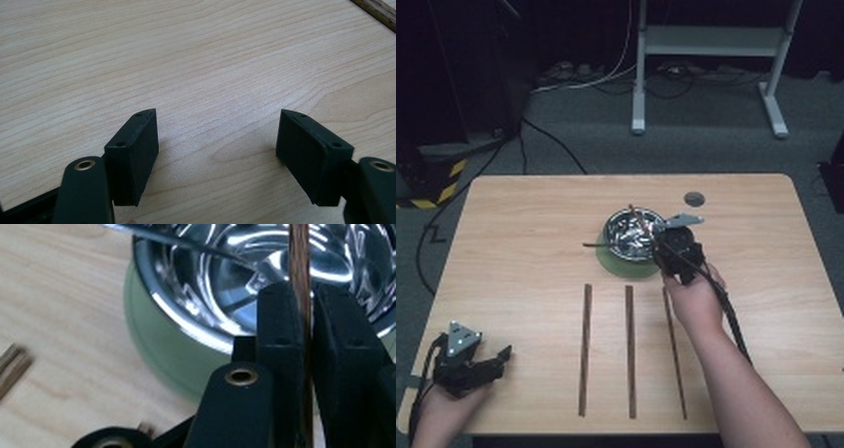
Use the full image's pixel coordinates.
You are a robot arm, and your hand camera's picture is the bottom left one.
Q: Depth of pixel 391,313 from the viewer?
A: Around 15 cm
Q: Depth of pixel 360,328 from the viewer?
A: Around 8 cm
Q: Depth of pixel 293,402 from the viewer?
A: Around 8 cm
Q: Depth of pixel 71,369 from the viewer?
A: Around 22 cm
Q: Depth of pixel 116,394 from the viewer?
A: Around 21 cm
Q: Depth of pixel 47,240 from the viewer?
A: Around 26 cm
